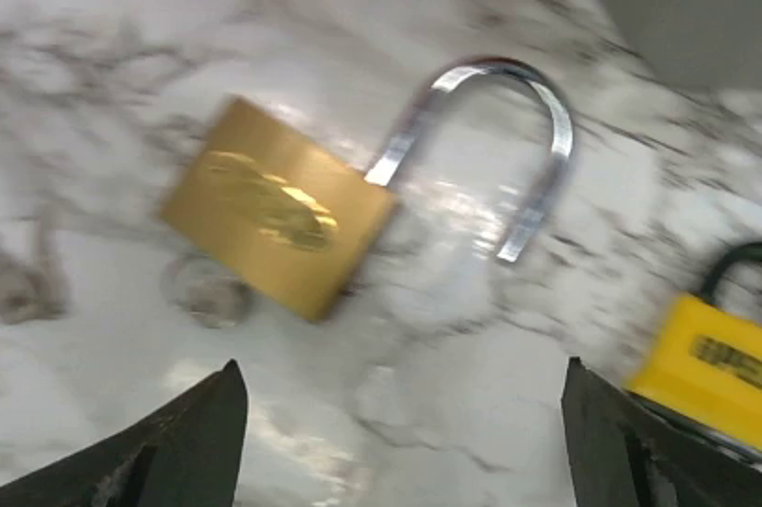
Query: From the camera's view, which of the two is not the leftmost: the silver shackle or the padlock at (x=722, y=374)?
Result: The padlock.
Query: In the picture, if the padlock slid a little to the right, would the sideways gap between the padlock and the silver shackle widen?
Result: Yes.
